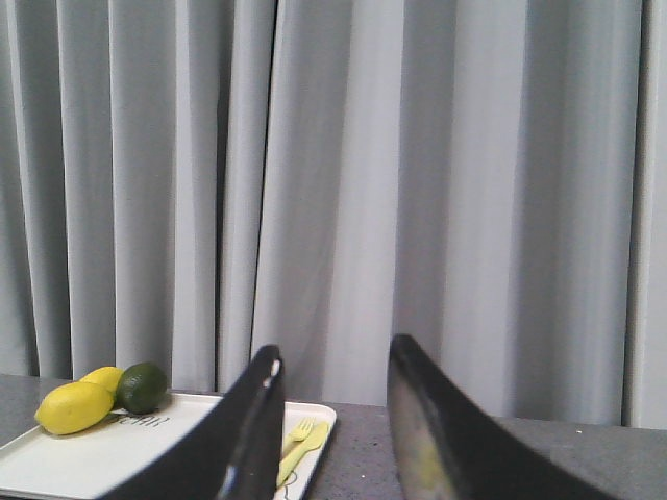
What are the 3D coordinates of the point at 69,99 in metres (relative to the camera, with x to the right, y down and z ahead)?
(-0.415, -0.221, 0.823)

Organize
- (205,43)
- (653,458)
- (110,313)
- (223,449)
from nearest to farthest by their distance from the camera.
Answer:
(223,449), (653,458), (205,43), (110,313)

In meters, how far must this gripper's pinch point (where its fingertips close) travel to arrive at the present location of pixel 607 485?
0.58

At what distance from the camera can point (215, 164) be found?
810mm

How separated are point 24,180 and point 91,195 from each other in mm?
106

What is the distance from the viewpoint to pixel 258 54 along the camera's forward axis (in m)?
0.76

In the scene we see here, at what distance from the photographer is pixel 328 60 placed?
2.565 ft

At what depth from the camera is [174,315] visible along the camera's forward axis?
0.85 meters

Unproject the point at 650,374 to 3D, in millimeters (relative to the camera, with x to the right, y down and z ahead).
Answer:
(427, 182, 690)

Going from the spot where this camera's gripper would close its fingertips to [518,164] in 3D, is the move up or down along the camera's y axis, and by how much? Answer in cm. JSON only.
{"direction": "up", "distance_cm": 13.5}

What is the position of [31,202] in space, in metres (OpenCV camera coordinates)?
(-0.492, -0.059, 0.853)

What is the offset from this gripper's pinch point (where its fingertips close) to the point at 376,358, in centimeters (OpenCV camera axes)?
(6.8, 15.3, 67.2)

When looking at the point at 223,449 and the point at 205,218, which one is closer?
the point at 223,449

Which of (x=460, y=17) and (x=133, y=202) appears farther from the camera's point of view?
(x=133, y=202)

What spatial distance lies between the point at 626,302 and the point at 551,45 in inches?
14.53

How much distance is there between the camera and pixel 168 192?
85.2 centimetres

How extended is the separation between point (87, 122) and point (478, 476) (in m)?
0.91

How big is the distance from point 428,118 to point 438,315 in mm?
297

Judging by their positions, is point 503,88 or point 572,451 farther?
point 503,88

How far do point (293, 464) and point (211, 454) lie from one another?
22.27 inches

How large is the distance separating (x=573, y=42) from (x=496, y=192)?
0.23 meters

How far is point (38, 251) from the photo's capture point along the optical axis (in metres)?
0.87

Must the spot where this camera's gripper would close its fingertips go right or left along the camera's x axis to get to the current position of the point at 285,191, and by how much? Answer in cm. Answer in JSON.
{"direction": "left", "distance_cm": 7.2}

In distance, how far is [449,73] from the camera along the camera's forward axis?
29.62 inches

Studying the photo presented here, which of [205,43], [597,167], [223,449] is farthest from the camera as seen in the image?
[205,43]

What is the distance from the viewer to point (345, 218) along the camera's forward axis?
0.81 m

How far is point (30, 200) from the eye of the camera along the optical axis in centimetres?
85.1
